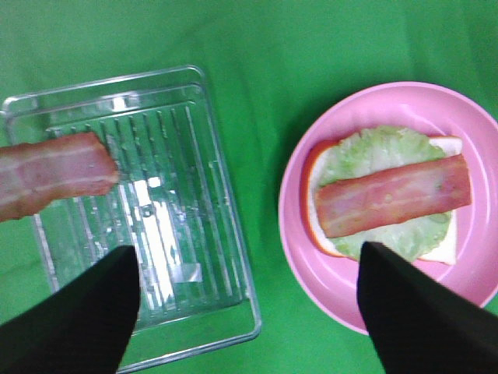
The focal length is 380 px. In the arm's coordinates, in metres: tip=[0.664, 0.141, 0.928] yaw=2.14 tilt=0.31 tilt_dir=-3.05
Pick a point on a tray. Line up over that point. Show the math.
Tray: pixel (170, 206)
Where the gripper would land: (207, 186)
Error right in the image ≈ -0.030 m
Error up in the image ≈ -0.017 m
Image right, in the arm's axes = (cos(yaw), sin(yaw)) = (cos(2.14), sin(2.14)) = (-0.539, 0.842)
Image up, in the arm's axes = (-sin(yaw), cos(yaw)) = (-0.842, -0.539)
Move = error right × image right + error up × image up = -0.030 × (-0.539, 0.842) + (-0.017) × (-0.842, -0.539) = (0.030, -0.016) m
Goal = tip + move = (0.664, 0.141) + (0.030, -0.016) = (0.694, 0.125) m
Length of the move = √(0.030² + (-0.016)²) = 0.034 m
Lined up before the move (within 0.02 m)? 0.034 ≥ 0.02, so no
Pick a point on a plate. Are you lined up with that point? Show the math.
Plate: pixel (433, 109)
Where the gripper would land: (207, 186)
Error right in the image ≈ 0.184 m
Error up in the image ≈ 0.067 m
Image right, in the arm's axes = (cos(yaw), sin(yaw)) = (cos(2.14), sin(2.14)) = (-0.539, 0.842)
Image up, in the arm's axes = (-sin(yaw), cos(yaw)) = (-0.842, -0.539)
Move = error right × image right + error up × image up = 0.184 × (-0.539, 0.842) + 0.067 × (-0.842, -0.539) = (-0.156, 0.119) m
Goal = tip + move = (0.664, 0.141) + (-0.156, 0.119) = (0.508, 0.260) m
Length of the move = √((-0.156)² + 0.119²) = 0.196 m
Lined up (within 0.02 m)? 0.196 ≥ 0.02, so no
